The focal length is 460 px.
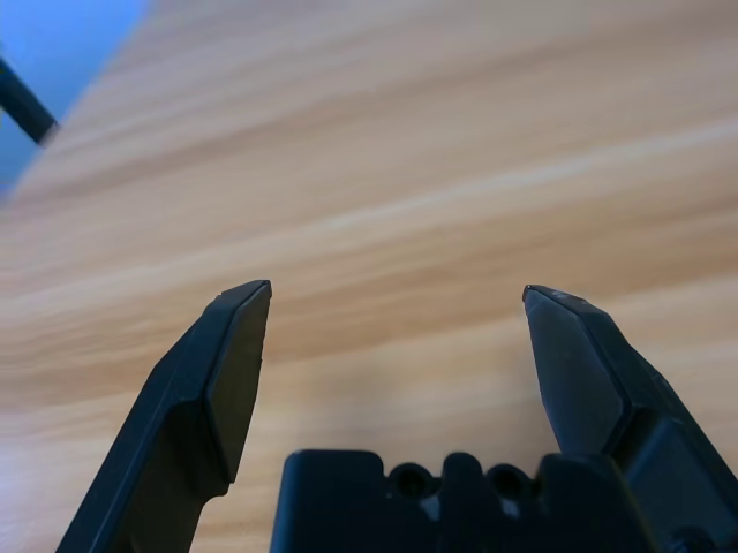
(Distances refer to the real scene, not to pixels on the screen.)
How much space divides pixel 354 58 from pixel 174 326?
28.2cm

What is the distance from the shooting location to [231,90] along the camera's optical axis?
1.374 feet

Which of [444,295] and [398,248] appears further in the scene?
[398,248]

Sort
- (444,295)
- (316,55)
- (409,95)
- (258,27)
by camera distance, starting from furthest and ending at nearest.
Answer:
(258,27) > (316,55) > (409,95) > (444,295)

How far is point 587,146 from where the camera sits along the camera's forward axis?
0.251m

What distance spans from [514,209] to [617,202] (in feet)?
0.158

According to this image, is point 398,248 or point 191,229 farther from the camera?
point 191,229

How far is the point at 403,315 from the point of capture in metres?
0.208

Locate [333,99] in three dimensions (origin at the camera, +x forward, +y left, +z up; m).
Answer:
(0.363, 0.029, 0.144)

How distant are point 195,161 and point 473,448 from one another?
306mm

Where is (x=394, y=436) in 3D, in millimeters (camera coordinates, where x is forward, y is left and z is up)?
(172, -10, -60)

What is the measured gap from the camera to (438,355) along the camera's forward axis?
191 mm

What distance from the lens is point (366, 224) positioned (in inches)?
10.12

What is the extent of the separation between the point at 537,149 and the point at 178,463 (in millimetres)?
249

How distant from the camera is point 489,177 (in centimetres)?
25.6

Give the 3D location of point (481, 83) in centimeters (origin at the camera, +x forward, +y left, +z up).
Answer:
(32.2, -8.0, 14.0)

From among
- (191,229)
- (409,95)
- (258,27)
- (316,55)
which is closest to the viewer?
(191,229)

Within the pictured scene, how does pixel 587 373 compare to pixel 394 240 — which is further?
pixel 394 240

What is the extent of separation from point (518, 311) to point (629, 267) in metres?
0.052

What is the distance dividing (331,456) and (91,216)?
365 mm

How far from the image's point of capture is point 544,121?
27.5cm

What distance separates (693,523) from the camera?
0.215 ft

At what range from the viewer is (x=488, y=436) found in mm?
164
